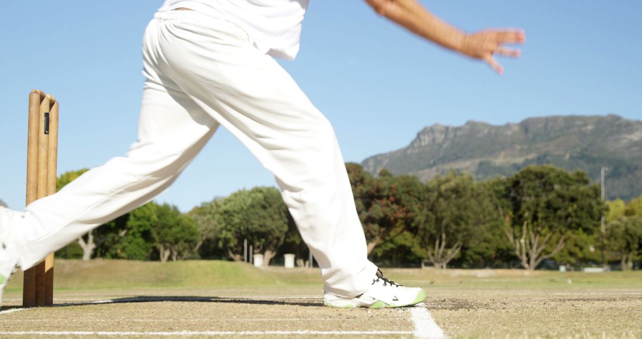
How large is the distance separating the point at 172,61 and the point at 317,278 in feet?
125

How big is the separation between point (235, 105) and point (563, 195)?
217ft

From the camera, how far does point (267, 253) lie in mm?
70188

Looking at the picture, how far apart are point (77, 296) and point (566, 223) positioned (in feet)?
204

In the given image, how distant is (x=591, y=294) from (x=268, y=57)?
549 cm

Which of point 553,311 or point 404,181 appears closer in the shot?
point 553,311

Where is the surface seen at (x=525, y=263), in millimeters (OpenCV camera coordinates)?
(22459, 10298, 69875)

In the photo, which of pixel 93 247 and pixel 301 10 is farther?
pixel 93 247

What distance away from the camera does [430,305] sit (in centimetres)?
483

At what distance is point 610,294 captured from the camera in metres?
7.32

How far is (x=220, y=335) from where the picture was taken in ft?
10.0

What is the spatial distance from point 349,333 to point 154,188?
6.82ft

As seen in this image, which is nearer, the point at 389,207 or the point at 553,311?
the point at 553,311

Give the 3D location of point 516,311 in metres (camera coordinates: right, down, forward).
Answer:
(1.30, 0.95, 4.23)

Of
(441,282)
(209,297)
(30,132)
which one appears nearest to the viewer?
(30,132)

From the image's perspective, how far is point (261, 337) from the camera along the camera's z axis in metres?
3.00

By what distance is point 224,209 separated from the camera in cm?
7481

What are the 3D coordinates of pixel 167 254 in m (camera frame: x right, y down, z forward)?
(-19.26, 10.62, 79.62)

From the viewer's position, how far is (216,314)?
4.09m

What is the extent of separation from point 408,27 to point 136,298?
13.9 ft

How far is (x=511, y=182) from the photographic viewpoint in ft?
227

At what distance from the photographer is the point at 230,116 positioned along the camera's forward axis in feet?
13.7

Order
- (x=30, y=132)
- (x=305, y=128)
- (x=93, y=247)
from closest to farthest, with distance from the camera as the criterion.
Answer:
(x=305, y=128) < (x=30, y=132) < (x=93, y=247)
